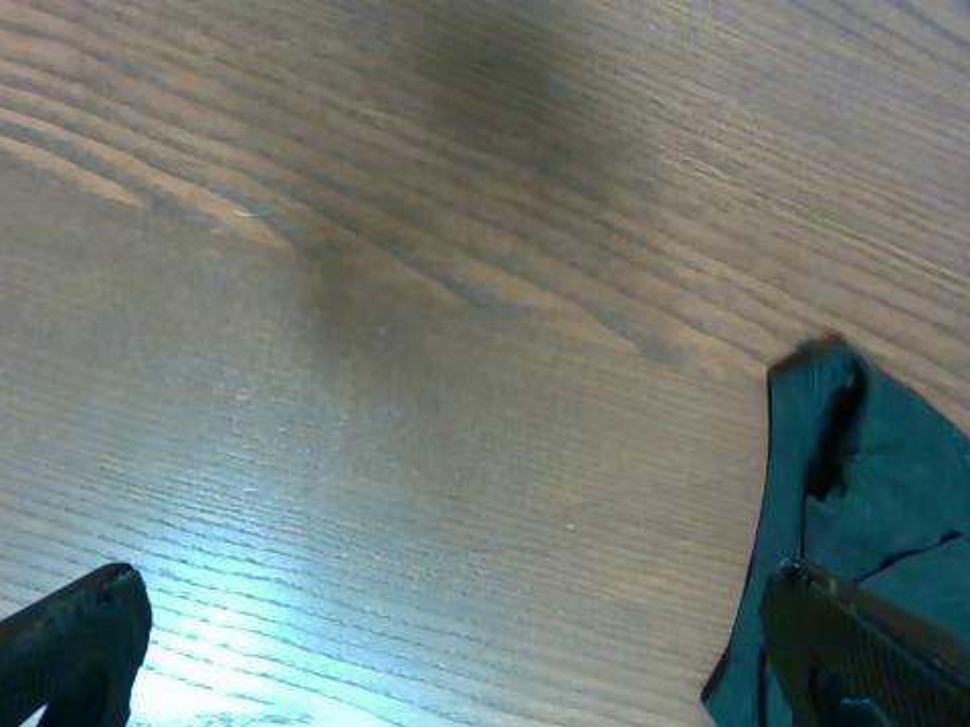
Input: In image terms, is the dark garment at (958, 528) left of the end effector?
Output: no
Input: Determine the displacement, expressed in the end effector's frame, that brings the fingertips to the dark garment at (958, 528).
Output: 25.2 centimetres right, 14.6 centimetres down and 18.7 centimetres forward
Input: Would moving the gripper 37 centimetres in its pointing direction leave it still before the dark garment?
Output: no
